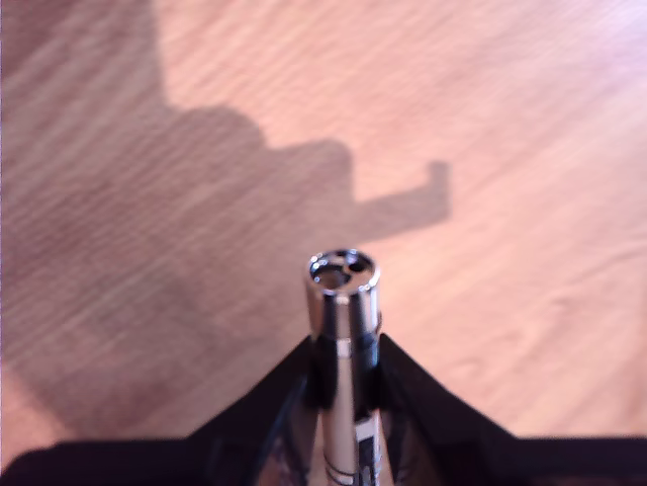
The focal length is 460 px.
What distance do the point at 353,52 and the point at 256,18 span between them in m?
0.030

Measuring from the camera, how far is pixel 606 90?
17.5 centimetres

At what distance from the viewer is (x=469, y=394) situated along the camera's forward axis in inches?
7.49

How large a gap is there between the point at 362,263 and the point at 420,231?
0.066 meters

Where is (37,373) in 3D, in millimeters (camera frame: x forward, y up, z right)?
(131, -34, -85)

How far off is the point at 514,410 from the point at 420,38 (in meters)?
0.157

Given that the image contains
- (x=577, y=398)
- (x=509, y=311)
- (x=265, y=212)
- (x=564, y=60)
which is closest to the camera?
(x=265, y=212)

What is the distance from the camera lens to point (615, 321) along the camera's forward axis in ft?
0.688

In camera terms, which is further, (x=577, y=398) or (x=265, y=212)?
(x=577, y=398)

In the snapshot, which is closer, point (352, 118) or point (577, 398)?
point (352, 118)

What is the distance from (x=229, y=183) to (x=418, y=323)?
0.086 meters

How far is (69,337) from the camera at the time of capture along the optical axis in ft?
0.431

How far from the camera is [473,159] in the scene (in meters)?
0.163

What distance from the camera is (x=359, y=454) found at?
0.119 m

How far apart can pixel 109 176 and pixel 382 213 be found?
84 millimetres

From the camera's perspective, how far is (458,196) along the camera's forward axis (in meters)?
0.164

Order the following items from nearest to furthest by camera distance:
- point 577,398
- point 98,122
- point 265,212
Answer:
1. point 98,122
2. point 265,212
3. point 577,398

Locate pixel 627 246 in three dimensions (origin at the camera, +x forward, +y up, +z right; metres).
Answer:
(0.200, 0.003, 0.127)

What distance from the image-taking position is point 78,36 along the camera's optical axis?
0.115 m

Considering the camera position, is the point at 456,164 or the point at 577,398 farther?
the point at 577,398

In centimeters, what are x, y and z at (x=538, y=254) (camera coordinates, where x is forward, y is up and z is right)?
(18.4, -0.1, 8.1)

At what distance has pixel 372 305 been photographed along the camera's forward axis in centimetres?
9.8

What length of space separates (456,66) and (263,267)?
92 millimetres
